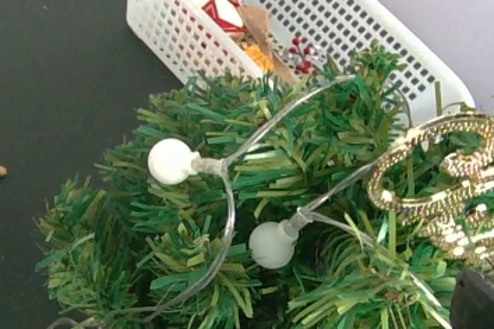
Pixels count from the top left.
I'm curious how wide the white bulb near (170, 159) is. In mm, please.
15 millimetres
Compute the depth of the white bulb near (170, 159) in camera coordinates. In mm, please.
182 millimetres
